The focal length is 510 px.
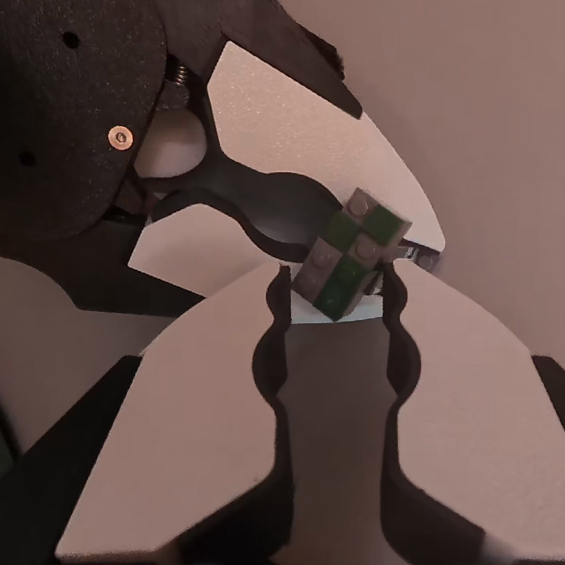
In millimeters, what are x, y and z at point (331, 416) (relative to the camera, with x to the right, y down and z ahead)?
(22, 57, 215)

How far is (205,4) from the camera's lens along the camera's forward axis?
0.13 metres

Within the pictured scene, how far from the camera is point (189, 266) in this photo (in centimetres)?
15.5

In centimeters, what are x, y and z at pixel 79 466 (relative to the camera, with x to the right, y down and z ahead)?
(-2.8, 2.7, 7.6)

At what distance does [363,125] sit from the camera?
0.15 metres

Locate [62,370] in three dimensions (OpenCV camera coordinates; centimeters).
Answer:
(-11.0, 4.6, 27.4)

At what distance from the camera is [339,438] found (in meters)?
0.21

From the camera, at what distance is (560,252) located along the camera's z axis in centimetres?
17.4

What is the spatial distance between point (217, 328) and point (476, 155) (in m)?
0.13

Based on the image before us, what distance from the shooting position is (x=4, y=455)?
0.27 metres

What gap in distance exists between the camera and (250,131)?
0.467 feet

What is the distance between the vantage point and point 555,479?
0.219 ft

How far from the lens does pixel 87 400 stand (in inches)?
3.47
